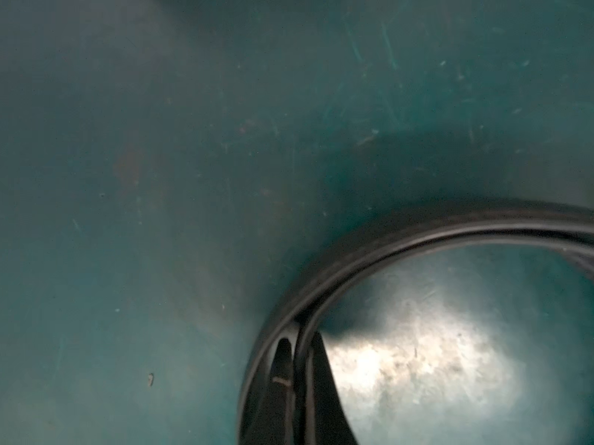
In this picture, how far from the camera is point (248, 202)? Approximately 0.107 m.
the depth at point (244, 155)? Its depth is about 0.105 m.
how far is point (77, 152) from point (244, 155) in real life Somewhere around 0.086 m.
